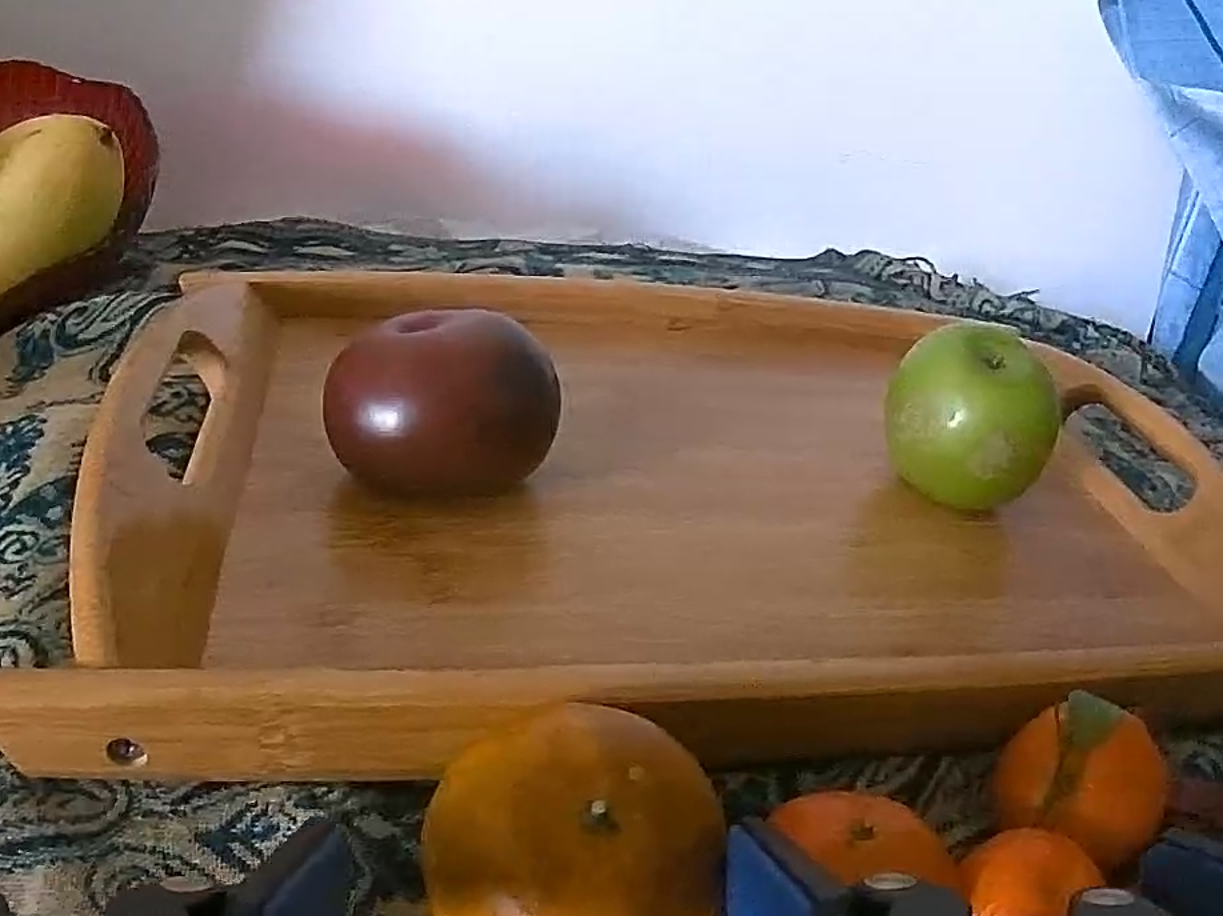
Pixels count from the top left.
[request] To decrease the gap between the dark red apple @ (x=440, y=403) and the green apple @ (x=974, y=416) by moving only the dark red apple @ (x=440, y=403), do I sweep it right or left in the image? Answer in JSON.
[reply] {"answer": "right"}
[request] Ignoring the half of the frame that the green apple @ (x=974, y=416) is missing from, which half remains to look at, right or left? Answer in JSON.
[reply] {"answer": "right"}
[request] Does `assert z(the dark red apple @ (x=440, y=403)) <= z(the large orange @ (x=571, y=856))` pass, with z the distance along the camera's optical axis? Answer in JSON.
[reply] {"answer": "no"}
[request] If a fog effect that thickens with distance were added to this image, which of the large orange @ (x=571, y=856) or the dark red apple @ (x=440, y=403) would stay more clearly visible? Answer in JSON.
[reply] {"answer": "the large orange"}
